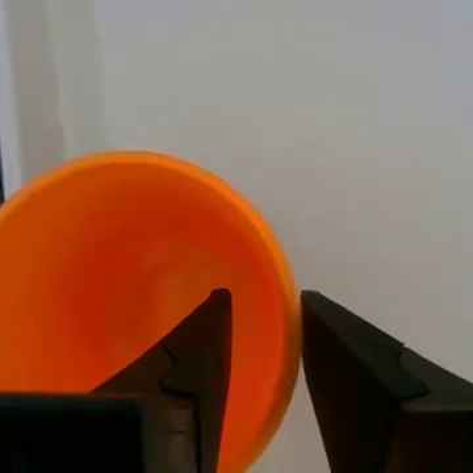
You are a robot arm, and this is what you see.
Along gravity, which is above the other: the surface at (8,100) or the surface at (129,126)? It's the surface at (8,100).
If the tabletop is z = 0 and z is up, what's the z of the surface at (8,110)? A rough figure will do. It's 27 millimeters up.
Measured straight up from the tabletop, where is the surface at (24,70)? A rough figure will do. Its height is 21 millimeters.
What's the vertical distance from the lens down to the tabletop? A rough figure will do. The camera is at 184 millimeters.
